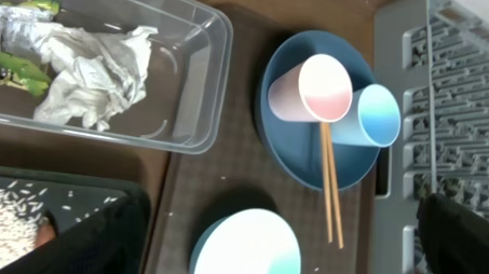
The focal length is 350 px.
**Question:** hey which is nearer the gripper tips, the blue plate @ (289, 137) or the pink cup @ (311, 93)? Answer in a sentence.
**Answer:** The pink cup is nearest.

